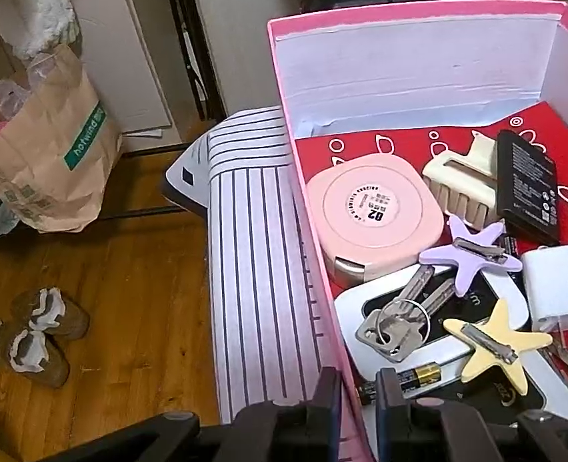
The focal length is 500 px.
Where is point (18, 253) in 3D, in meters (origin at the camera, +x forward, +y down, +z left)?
(1.311, 0.052, 0.783)

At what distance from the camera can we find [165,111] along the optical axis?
1313 mm

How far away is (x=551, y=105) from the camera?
12.94 inches

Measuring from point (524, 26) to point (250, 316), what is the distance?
266 millimetres

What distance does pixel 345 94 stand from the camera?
33.0 cm

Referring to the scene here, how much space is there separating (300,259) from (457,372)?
12.3cm

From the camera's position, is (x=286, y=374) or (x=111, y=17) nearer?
(x=286, y=374)

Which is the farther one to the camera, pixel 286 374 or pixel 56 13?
pixel 56 13

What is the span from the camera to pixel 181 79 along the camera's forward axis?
1334 millimetres

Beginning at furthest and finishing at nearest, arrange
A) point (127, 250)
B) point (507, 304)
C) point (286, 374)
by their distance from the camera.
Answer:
point (127, 250) → point (286, 374) → point (507, 304)

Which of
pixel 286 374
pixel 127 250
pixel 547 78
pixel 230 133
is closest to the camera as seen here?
pixel 286 374

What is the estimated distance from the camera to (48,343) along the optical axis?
3.415ft

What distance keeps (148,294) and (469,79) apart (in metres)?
0.978

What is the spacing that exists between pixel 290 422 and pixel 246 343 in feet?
0.597

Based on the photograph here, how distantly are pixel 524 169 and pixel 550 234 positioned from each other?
4.3 cm

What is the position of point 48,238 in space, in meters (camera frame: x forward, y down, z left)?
(1.322, 0.013, 0.682)

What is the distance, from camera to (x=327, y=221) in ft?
0.903

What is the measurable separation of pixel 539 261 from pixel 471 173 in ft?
0.255

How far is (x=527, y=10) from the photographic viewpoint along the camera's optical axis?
0.937 feet

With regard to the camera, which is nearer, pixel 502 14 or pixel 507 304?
pixel 507 304

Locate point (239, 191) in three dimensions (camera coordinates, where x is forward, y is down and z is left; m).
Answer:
(0.351, -0.028, 0.032)

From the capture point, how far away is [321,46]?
0.300m

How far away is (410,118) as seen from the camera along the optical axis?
346 mm
